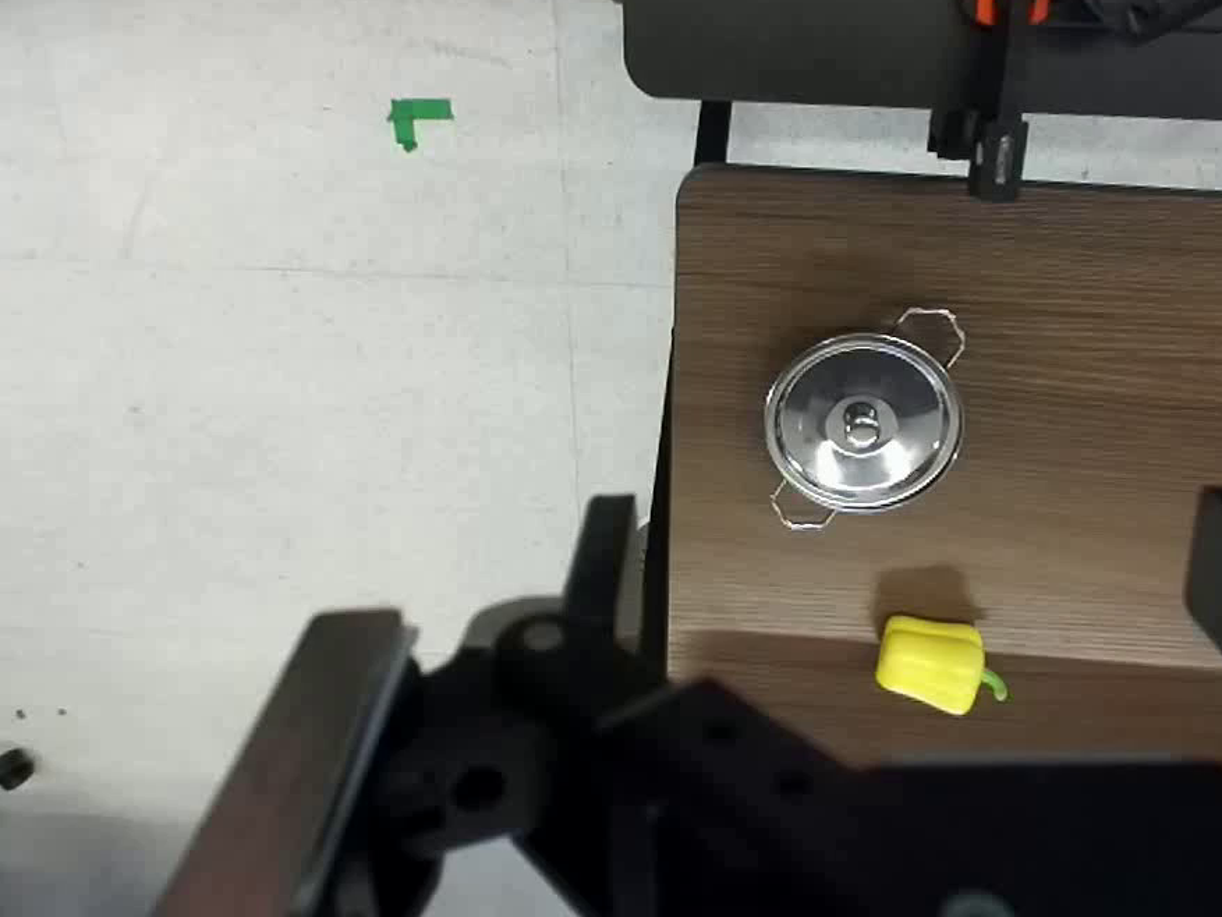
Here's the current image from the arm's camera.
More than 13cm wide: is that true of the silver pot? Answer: Nope.
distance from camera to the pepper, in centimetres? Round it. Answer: 60cm.
